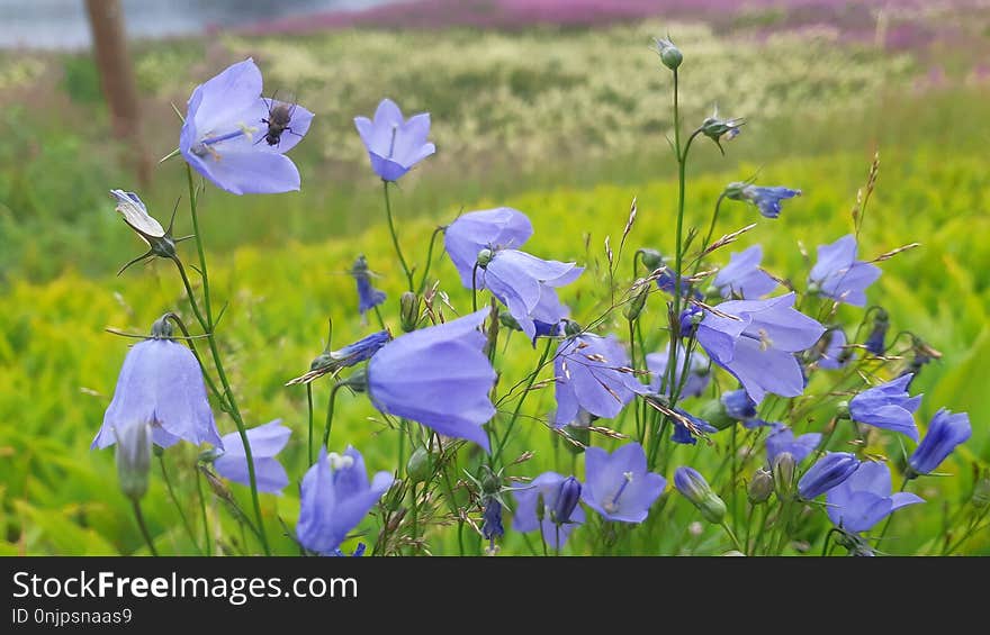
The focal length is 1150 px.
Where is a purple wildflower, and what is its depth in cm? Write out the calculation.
Location: (437, 378)
Edge pixels: (368, 363), (491, 389)
Span in pixels = sqrt((491 - 368)**2 + (389 - 363)**2) = 126 px
Real span ~ 2.2 cm
Distance from the camera = focal length * real span / span in pixels = 1150 * 2.2 / 126 = 20.1 cm
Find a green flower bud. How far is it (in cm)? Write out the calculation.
Location: (133, 459)
Edge pixels: (133, 499), (134, 424)
Span in pixels = sqrt((134 - 133)**2 + (499 - 424)**2) = 75 px
Real span ~ 1.2 cm
Distance from the camera = focal length * real span / span in pixels = 1150 * 1.2 / 75 = 18.4 cm
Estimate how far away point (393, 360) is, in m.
0.206
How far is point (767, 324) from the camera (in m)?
0.243
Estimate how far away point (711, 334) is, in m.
0.237
